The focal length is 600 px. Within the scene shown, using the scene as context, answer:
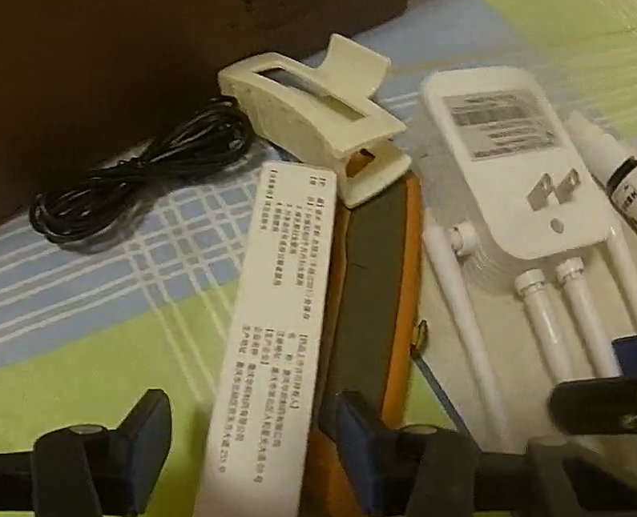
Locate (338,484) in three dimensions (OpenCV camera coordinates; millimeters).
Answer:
(7, 69, 174)

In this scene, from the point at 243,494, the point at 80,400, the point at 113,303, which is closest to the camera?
the point at 243,494

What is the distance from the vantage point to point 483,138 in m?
0.225

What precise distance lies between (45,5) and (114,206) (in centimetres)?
8.3

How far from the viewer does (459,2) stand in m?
0.327

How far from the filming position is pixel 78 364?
197 millimetres

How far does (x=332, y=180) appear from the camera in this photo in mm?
203

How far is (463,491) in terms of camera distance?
82mm

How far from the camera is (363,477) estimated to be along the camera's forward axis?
0.108 m

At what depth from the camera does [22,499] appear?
0.279ft

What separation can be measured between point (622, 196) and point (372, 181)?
124 millimetres

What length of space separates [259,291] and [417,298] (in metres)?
0.061

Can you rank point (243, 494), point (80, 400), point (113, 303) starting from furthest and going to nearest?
1. point (113, 303)
2. point (80, 400)
3. point (243, 494)

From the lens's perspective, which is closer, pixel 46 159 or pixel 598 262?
pixel 46 159

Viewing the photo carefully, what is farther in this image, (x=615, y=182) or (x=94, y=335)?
(x=615, y=182)

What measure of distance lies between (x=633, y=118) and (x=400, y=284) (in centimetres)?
19.3

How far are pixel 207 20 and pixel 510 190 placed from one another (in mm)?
132

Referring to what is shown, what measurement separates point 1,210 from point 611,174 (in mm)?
265

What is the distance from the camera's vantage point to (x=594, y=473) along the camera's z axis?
0.083 m

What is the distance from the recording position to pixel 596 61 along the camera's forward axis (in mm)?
316

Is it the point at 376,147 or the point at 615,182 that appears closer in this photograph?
the point at 376,147

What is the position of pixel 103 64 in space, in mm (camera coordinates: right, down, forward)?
(-76, -70, 197)

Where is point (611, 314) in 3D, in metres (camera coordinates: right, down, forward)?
(0.124, 0.023, 0.229)
